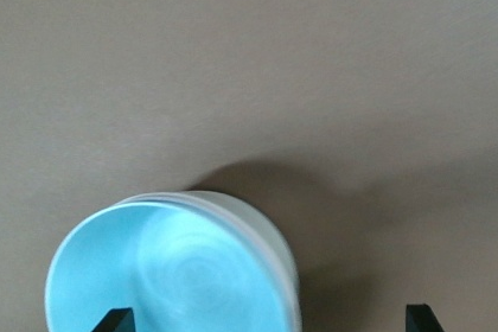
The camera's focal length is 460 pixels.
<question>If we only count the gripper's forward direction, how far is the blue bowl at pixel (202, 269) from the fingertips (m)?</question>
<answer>0.078 m</answer>
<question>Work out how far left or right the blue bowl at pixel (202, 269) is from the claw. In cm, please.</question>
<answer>left by 4.1 cm</answer>
